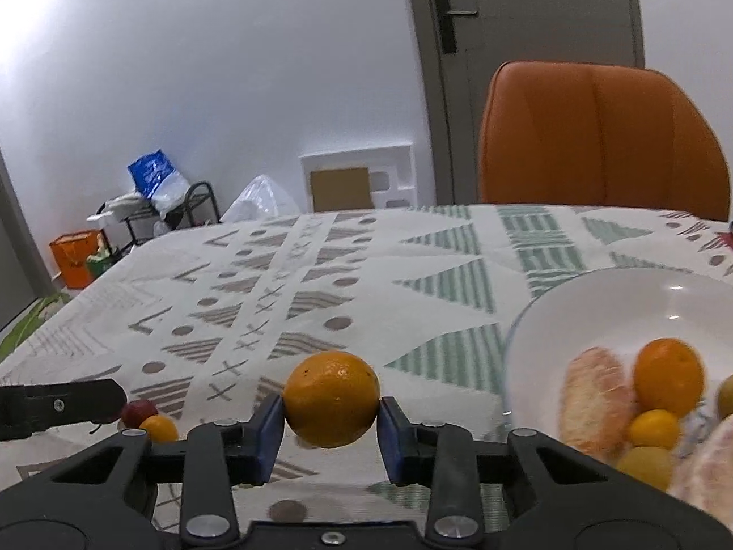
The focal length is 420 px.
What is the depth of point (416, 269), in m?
0.33
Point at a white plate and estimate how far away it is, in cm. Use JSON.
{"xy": [618, 311], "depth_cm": 20.9}
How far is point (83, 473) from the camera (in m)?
0.07
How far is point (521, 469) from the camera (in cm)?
7.2
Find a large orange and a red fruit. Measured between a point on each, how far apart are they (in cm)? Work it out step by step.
Large orange: at (331, 393), depth ~ 12.2 cm
Red fruit: at (136, 410), depth ~ 22.1 cm
Difference across the image ~ 11.9 cm
Depth difference = 22.1 - 12.2 = 9.9 cm
Total distance = sqrt(difference across the image**2 + depth difference**2) = sqrt(11.9**2 + 9.9**2) = 15.5 cm
